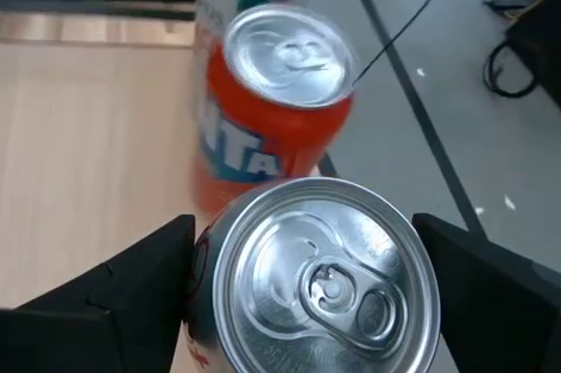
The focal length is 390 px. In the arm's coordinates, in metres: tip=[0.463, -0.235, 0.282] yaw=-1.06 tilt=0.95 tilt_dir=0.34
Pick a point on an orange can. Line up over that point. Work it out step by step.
Orange can: pixel (276, 113)
Going straight down, the gripper lands at: (310, 228)
Error right in the image ≈ -0.006 m
Error up in the image ≈ 0.054 m
Image right, in the arm's axes = (cos(yaw), sin(yaw)) = (cos(-1.06), sin(-1.06)) = (0.489, -0.872)
Image up, in the arm's axes = (-sin(yaw), cos(yaw)) = (0.872, 0.489)
Move = error right × image right + error up × image up = -0.006 × (0.489, -0.872) + 0.054 × (0.872, 0.489) = (0.044, 0.032) m
Target = tip + move = (0.463, -0.235) + (0.044, 0.032) = (0.507, -0.203) m
Length of the move = √(0.044² + 0.032²) = 0.054 m
Lined up before the move (within 0.02 m)? 0.054 ≥ 0.02, so no
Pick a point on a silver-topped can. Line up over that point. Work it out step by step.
Silver-topped can: pixel (310, 279)
Going straight down, the gripper lands at: (310, 228)
Error right in the image ≈ -0.006 m
Error up in the image ≈ -0.019 m
Image right, in the arm's axes = (cos(yaw), sin(yaw)) = (cos(-1.06), sin(-1.06)) = (0.489, -0.872)
Image up, in the arm's axes = (-sin(yaw), cos(yaw)) = (0.872, 0.489)
Move = error right × image right + error up × image up = -0.006 × (0.489, -0.872) + (-0.019) × (0.872, 0.489) = (-0.020, -0.004) m
Target = tip + move = (0.463, -0.235) + (-0.020, -0.004) = (0.443, -0.239) m
Length of the move = √((-0.020)² + (-0.004)²) = 0.02040 m
Lined up before the move (within 0.02 m)? 0.02040 ≥ 0.02, so no
